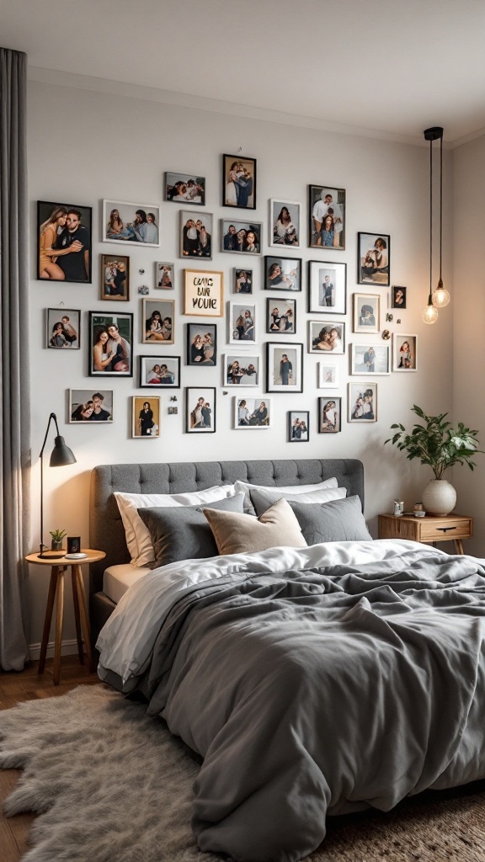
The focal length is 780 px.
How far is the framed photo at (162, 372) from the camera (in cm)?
480.5
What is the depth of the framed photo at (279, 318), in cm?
518.8
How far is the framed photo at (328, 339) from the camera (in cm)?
535.2
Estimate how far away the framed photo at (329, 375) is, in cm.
537.9
